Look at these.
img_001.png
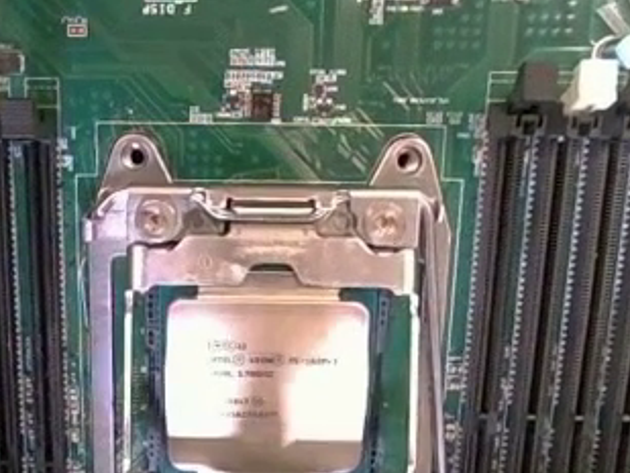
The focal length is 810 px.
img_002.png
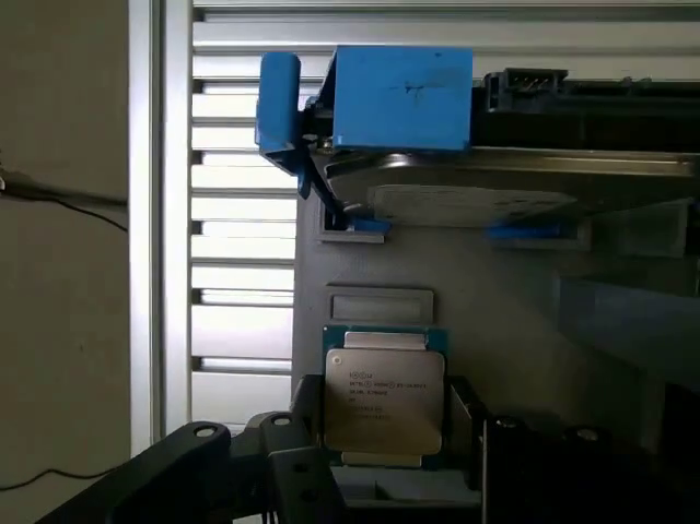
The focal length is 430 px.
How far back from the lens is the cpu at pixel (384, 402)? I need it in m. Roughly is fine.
0.14
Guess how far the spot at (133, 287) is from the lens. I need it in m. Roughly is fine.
0.25
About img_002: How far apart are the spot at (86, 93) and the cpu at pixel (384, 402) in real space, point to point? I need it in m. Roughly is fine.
1.27
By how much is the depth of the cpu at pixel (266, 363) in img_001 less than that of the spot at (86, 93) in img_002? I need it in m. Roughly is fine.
0.93
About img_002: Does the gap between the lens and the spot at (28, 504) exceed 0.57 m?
yes
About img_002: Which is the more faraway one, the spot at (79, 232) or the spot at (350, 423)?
spot at (79, 232)
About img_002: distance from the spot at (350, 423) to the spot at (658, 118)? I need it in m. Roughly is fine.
0.12
